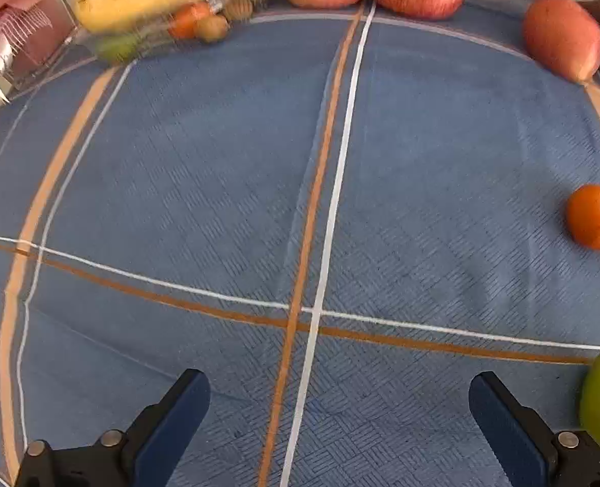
By my estimate, the point at <477, 264> is 13 centimeters from the camera.
By my estimate, the point at <517, 383> is 11 centimeters from the camera.
By my estimate, the point at <477, 322> is 12 centimeters from the camera.
